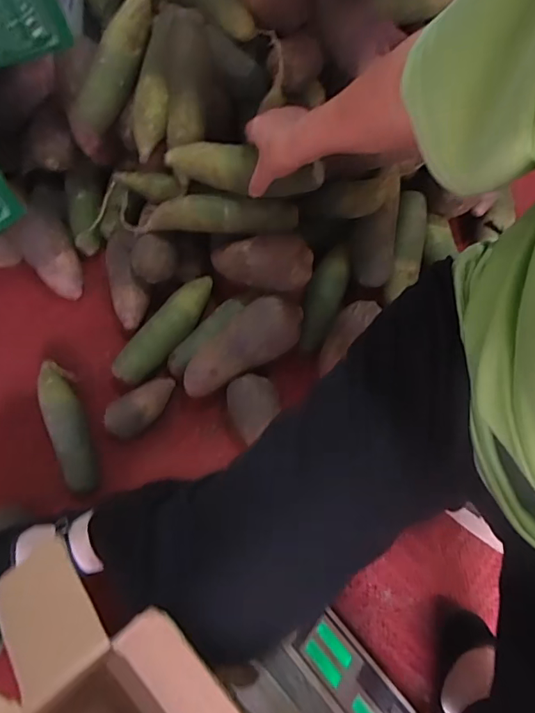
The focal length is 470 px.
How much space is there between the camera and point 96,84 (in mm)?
636

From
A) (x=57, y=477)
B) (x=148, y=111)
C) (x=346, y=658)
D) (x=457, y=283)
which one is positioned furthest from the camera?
(x=57, y=477)

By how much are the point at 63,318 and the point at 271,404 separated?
1.275 feet

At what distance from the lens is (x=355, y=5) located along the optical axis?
2.294 feet

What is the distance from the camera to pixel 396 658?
24.42 inches

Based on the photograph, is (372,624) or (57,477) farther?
(57,477)

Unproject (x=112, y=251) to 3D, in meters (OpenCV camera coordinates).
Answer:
(-0.234, -0.158, 0.726)

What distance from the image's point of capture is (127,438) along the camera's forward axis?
2.286 feet

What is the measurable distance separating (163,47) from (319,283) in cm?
37.3

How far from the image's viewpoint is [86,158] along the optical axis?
0.753 metres

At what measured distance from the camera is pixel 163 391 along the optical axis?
703 millimetres

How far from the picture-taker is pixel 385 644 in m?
0.627

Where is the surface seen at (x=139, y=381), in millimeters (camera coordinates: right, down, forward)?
(-188, 39, 701)

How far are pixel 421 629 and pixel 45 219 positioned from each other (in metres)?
0.797

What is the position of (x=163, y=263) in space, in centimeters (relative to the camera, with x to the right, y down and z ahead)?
(-14.7, -13.2, 68.5)

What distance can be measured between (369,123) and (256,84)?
1.049 feet

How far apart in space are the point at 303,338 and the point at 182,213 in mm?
251

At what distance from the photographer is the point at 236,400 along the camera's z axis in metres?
0.646

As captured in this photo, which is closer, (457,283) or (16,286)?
(457,283)

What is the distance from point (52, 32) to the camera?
598 mm

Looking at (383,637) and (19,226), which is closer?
(383,637)

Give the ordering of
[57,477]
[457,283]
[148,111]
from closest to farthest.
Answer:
[457,283] < [148,111] < [57,477]

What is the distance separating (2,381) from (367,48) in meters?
0.767
